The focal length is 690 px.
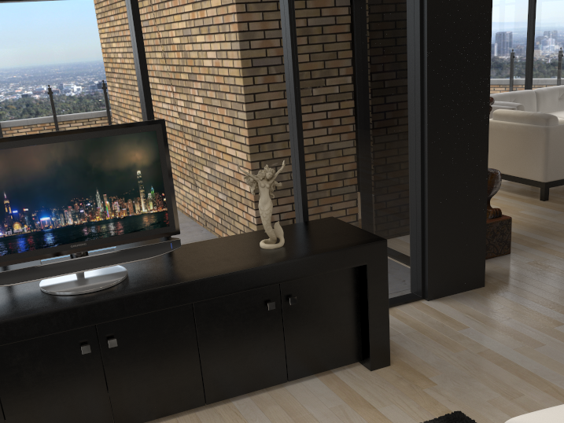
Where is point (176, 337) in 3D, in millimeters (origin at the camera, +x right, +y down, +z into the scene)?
(-514, 614, 3351)

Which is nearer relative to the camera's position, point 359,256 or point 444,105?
point 359,256

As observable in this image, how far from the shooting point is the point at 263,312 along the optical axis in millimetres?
3520

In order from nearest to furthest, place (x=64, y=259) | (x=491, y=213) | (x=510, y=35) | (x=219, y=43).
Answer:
(x=64, y=259)
(x=219, y=43)
(x=491, y=213)
(x=510, y=35)

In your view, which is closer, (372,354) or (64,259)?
(64,259)

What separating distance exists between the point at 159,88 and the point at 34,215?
1.02 meters

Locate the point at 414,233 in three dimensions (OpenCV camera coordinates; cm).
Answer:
(90, 15, 467)

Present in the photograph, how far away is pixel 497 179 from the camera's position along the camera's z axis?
5.41m

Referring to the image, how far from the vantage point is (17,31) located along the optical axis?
138 inches

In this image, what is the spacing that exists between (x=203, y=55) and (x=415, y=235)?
1.84 meters

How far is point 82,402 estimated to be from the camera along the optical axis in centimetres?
322

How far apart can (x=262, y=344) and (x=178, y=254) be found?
2.12 ft

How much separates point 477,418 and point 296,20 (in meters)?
2.37

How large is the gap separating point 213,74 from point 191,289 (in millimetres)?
1296

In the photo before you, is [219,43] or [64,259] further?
[219,43]

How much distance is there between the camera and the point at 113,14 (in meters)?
3.65

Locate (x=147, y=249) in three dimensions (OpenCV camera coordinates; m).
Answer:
(-0.66, 0.19, 3.44)

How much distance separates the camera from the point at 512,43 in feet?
31.5

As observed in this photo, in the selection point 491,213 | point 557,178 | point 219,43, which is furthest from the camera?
point 557,178

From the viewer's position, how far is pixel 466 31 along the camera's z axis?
14.4ft

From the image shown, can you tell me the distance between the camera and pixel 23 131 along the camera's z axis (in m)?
3.58

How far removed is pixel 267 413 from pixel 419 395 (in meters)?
0.79

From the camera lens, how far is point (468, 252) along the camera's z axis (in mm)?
4762
